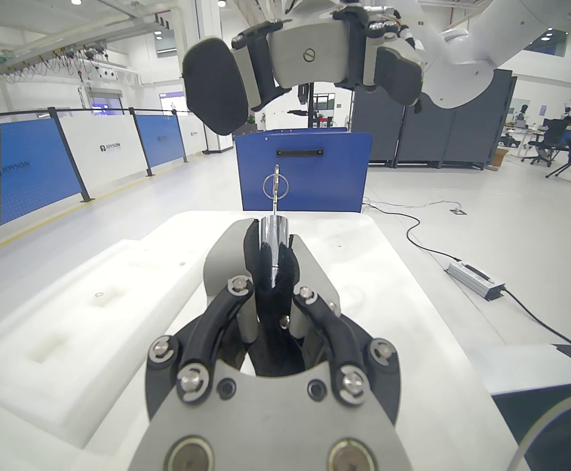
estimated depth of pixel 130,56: 4982 millimetres
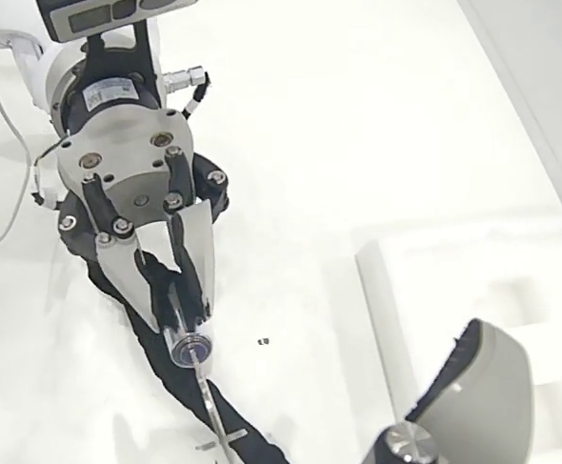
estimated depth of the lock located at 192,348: 193 millimetres
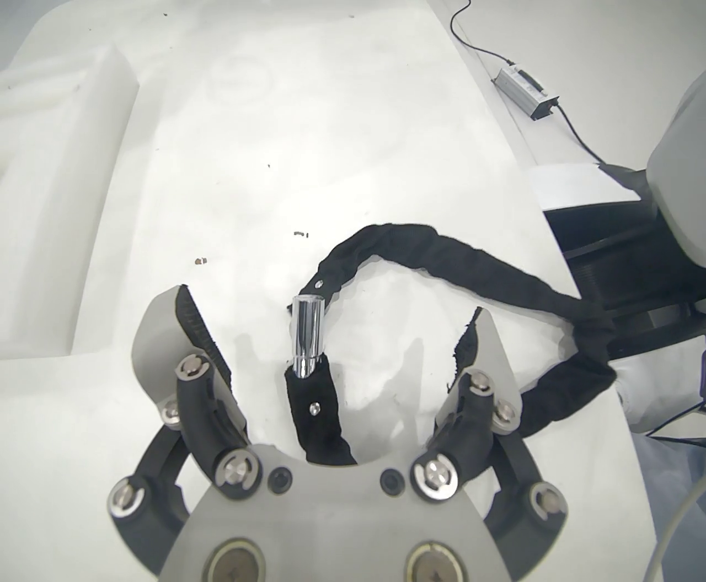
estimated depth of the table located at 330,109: 257 millimetres
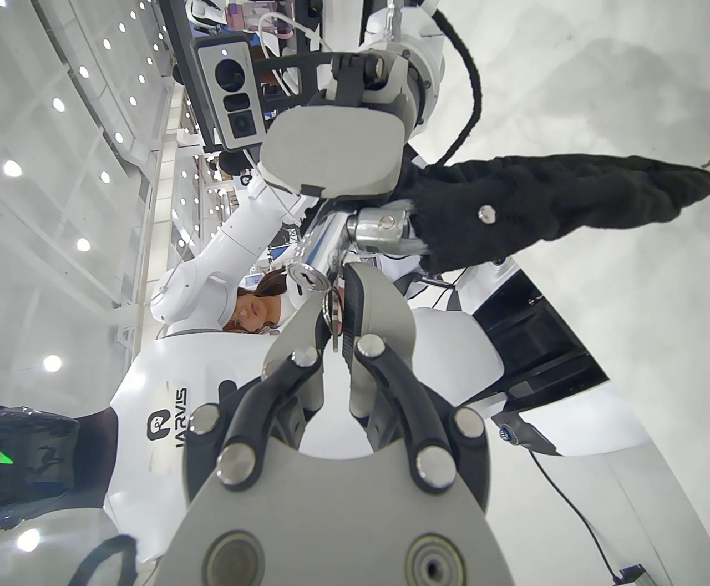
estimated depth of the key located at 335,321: 110 millimetres
